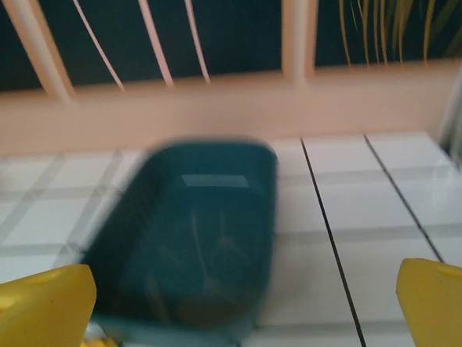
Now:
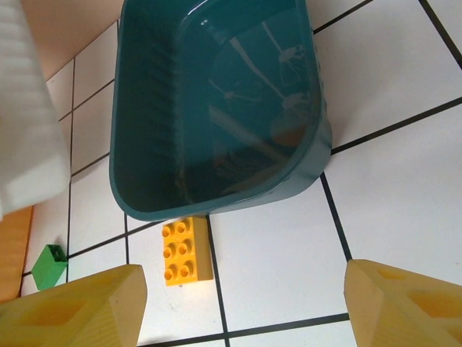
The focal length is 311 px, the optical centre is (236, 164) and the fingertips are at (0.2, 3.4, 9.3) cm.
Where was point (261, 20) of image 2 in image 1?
[220, 208]
